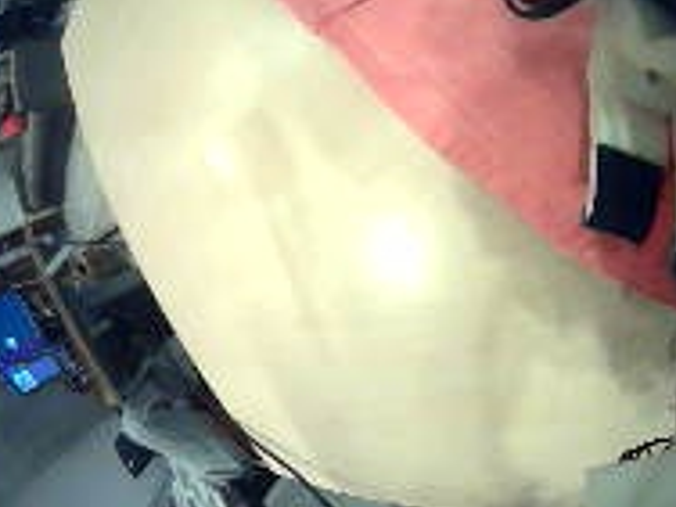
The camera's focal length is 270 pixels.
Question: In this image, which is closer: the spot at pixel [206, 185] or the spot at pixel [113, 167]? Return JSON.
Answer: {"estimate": "spot at pixel [206, 185]"}

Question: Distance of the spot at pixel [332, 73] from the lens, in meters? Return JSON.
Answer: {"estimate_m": 0.119}

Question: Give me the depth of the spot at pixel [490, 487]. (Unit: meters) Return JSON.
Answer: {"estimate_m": 0.151}

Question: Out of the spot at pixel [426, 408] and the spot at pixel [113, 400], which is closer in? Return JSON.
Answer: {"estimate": "spot at pixel [426, 408]"}

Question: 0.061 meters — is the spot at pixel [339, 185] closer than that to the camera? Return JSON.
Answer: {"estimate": false}

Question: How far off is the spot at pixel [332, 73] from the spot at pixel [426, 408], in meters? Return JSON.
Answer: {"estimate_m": 0.200}

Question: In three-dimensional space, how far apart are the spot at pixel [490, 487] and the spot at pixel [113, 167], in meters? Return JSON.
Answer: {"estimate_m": 0.475}

